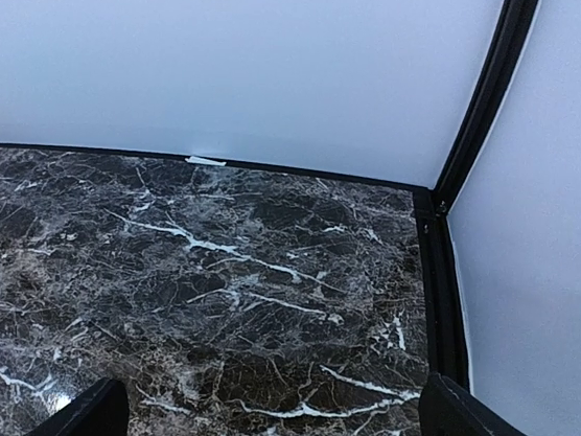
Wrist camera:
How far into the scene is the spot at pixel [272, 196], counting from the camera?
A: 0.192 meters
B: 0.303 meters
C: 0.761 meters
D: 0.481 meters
D
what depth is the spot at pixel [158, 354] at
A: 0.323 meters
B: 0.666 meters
A
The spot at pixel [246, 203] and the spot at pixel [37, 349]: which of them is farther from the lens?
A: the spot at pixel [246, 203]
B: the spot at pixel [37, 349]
A
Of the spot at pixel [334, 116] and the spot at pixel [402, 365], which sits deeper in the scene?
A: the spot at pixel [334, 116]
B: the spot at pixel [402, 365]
A
